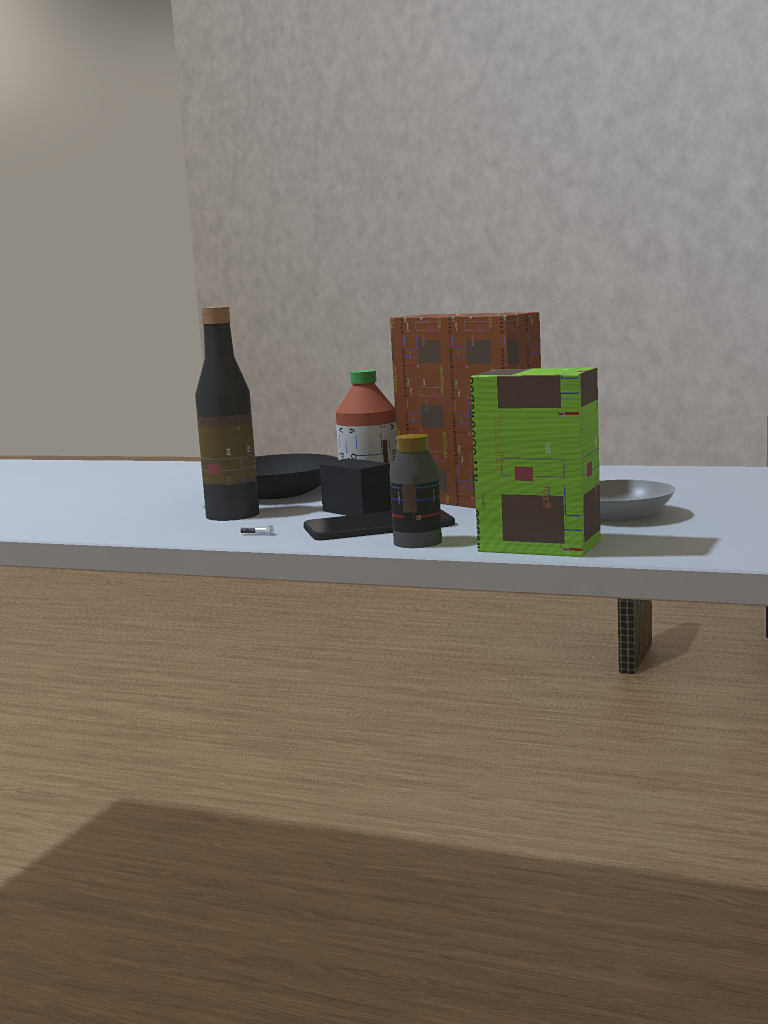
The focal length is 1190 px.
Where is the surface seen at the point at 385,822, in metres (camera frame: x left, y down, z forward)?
(-0.003, 0.554, 2.116)

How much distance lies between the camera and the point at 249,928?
1.797 metres

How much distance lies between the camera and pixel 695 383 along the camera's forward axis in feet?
13.418

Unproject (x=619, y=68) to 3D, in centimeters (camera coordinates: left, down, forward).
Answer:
(-81.3, -153.1, 409.7)

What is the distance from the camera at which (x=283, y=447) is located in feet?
19.521

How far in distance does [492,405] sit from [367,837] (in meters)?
1.206

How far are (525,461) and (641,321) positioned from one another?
3308 mm

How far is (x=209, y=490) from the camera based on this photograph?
1.308 metres

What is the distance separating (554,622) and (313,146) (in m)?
3.009

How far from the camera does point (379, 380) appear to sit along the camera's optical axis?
531.8cm

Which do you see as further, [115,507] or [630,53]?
[630,53]

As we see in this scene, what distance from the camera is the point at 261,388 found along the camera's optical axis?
600.3 centimetres

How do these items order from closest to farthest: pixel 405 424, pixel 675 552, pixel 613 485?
pixel 675 552, pixel 613 485, pixel 405 424

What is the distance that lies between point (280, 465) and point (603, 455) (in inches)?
121.43

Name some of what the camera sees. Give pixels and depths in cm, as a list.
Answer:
- bowl [629, 492]: 125.6 cm
- box [355, 486]: 127.6 cm

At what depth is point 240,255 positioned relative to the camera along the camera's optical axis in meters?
5.938

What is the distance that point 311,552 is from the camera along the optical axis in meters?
1.136
